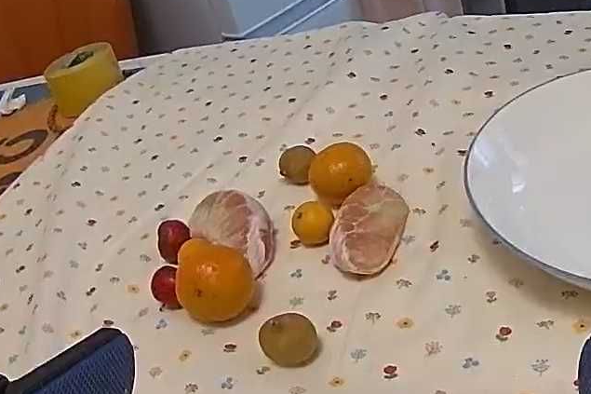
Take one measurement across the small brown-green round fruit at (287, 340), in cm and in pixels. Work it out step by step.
True size ~ 2.8 cm
Opposite edges: (262, 349), (316, 331)
Size in the image = sqrt((316 - 262)**2 + (349 - 331)**2) = 57 px
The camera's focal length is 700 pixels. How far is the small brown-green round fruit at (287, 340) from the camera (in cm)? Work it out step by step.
Depth = focal length * true size / size in the image = 700 * 2.8 / 57 = 34.4 cm
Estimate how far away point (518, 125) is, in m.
0.416
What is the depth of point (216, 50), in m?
0.745
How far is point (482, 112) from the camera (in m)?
0.501
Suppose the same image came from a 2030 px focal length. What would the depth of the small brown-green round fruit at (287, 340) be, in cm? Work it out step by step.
Depth = focal length * true size / size in the image = 2030 * 2.8 / 57 = 99.7 cm
